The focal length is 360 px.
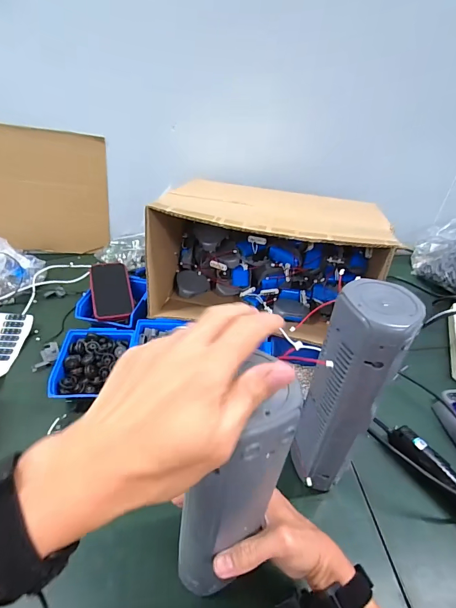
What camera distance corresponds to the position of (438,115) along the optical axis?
0.982 metres

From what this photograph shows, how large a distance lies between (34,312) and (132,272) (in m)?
0.241

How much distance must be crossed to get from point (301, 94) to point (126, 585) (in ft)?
4.594

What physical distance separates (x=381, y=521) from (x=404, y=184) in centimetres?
96.5

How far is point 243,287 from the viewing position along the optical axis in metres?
0.790

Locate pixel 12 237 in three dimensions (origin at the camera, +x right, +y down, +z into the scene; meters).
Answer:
(-0.616, -0.190, 1.019)

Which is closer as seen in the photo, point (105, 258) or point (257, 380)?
point (257, 380)

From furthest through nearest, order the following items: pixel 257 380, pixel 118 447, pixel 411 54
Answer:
pixel 411 54 → pixel 257 380 → pixel 118 447

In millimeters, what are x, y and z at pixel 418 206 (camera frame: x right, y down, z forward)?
(572, -292, 1069)

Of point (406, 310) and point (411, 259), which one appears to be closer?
point (406, 310)

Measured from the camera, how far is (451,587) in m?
0.439

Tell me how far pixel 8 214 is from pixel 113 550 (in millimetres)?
917

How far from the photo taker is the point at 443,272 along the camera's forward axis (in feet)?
3.036

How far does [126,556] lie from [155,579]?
0.142 ft

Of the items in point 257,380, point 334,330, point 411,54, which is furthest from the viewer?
point 411,54

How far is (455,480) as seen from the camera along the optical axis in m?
0.508

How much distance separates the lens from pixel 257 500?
31.2cm

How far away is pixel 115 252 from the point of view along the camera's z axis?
3.032 feet

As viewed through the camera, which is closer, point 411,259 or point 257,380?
point 257,380

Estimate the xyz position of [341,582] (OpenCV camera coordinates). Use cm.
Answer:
(10.9, 26.7, 34.2)

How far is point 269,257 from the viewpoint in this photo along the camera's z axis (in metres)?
0.781

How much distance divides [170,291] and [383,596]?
2.011ft

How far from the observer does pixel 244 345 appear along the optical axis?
0.733 ft
